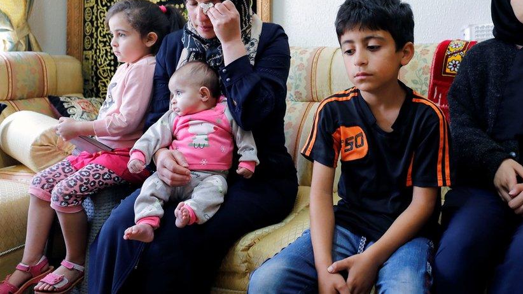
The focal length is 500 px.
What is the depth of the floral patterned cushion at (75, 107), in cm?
231.6
